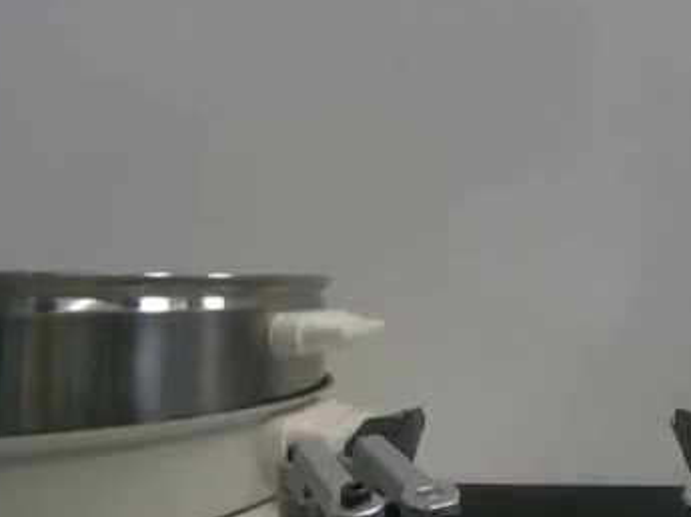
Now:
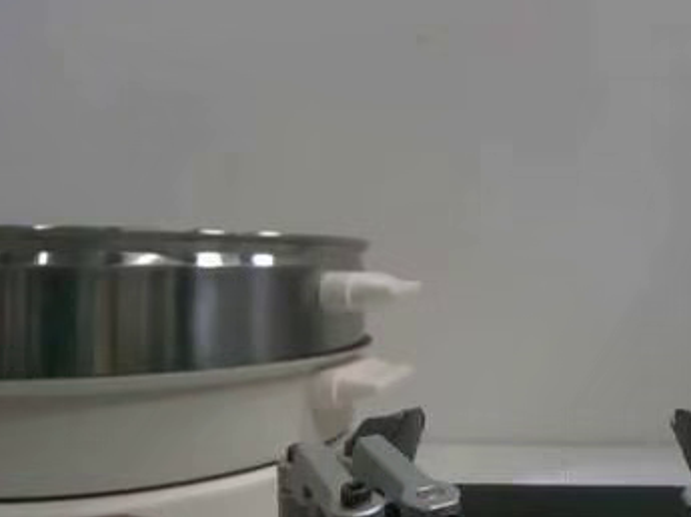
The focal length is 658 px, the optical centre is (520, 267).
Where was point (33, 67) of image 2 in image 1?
[4, 92]
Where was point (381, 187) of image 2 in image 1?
[360, 216]
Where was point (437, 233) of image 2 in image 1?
[417, 263]
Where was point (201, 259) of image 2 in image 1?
[144, 304]
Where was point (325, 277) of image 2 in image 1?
[274, 320]
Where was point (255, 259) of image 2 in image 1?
[205, 302]
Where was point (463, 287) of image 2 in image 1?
[444, 319]
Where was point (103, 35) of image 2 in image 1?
[76, 60]
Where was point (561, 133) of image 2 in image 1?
[545, 161]
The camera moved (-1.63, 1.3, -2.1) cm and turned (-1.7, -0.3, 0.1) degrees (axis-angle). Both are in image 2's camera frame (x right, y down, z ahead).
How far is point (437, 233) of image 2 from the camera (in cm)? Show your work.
Match in image 1: (417, 263)
Lens distortion: small
With the camera's turn undone = (417, 263) rotated by (1.7, 0.3, -0.1) degrees = (420, 244)
Shift in x = 420 - 437 = -17 px
Pixels from centre = 420 - 520 = -100 px
Depth = (focal length * move right - pixels from centre * move ahead) / shift = (658 * (-1.63) - (-100) * (-2.1)) / (-17) = (-1072.54 - 210) / (-17) = -1282.54 / (-17) = 75.4 cm
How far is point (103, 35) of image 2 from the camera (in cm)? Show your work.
Match in image 1: (76, 60)
Lens distortion: small
With the camera's turn undone = (76, 60) rotated by (1.7, 0.3, -0.1) degrees = (76, 40)
Shift in x = 76 - 103 = -27 px
Pixels from centre = 76 - 520 = -444 px
Depth = (focal length * move right - pixels from centre * move ahead) / shift = (658 * (-1.63) - (-444) * (-2.1)) / (-27) = (-1072.54 - 932.4) / (-27) = -2004.94 / (-27) = 74.3 cm
